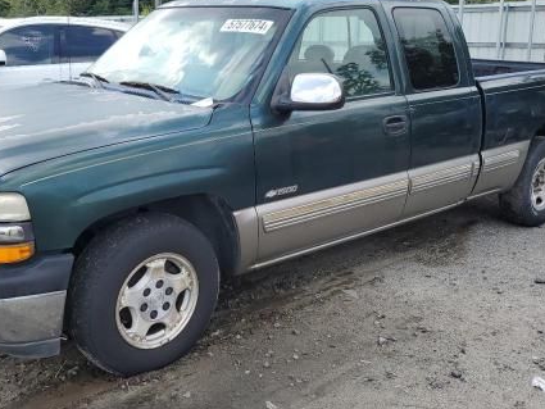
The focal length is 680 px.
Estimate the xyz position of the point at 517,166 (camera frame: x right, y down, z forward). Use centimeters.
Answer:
(203, -32, 582)

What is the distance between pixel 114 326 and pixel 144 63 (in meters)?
1.86

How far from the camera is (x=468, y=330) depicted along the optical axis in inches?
164

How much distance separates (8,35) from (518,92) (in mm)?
5326

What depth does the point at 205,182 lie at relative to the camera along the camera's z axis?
3437 mm

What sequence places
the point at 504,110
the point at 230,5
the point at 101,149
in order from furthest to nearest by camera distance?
the point at 504,110 > the point at 230,5 > the point at 101,149

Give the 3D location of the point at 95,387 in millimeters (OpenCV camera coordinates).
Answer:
(-871, 902, 3348)

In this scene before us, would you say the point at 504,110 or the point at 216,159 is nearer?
the point at 216,159

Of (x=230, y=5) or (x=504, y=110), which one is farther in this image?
(x=504, y=110)

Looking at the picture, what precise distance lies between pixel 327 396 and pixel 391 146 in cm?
178

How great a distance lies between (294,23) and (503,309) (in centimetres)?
225

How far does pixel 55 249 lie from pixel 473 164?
3.42 meters

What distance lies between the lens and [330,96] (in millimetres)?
3654

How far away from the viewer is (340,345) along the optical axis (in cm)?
391

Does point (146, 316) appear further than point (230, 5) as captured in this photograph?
No

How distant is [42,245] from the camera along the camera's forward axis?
2893 mm

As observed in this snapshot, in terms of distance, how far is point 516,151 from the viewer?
5728 millimetres

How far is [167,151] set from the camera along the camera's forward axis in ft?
10.8

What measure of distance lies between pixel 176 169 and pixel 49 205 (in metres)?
0.68

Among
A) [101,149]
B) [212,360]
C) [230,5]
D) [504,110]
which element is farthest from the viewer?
[504,110]

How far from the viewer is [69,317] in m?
3.14

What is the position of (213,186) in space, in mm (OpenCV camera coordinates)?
(-302, -92, 3483)

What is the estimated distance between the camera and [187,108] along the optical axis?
3.61 m
